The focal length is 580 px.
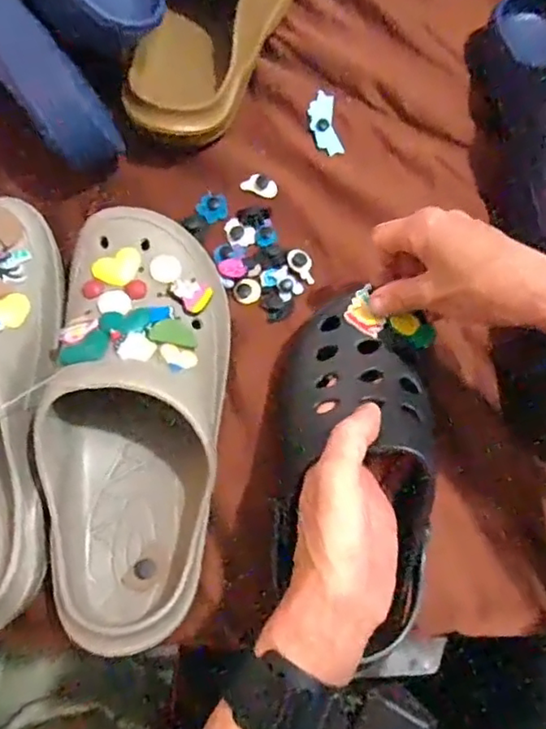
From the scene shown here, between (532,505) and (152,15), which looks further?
(152,15)

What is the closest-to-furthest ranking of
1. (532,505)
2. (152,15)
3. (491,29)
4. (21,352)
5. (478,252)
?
1. (478,252)
2. (21,352)
3. (532,505)
4. (152,15)
5. (491,29)

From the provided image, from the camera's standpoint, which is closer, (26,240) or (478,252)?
(478,252)

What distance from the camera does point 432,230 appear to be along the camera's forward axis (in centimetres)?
34.7

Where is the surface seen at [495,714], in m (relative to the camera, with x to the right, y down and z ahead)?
(0.202, 0.318, 0.525)

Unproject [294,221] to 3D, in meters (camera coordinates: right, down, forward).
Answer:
(0.018, -0.118, 0.483)

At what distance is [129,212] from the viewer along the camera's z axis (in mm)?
419

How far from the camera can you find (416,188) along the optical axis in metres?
0.50

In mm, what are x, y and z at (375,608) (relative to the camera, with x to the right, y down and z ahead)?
(54, 127, 303)

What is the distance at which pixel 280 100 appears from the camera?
52.3 cm

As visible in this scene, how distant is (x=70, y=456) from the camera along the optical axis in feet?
1.29

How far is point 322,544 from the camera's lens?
11.54 inches

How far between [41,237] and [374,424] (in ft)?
0.91

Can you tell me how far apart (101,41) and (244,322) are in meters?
0.24

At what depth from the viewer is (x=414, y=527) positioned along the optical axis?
13.87 inches

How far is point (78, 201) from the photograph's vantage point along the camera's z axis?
1.619 ft

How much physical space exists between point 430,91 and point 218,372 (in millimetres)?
337

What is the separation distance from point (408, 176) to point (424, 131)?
5.5 centimetres

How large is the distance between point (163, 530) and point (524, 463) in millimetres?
261

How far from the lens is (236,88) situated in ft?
1.61

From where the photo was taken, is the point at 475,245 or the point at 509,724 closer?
the point at 475,245

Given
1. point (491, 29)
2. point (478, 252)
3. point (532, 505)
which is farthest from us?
point (491, 29)

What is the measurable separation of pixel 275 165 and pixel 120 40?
5.93 inches
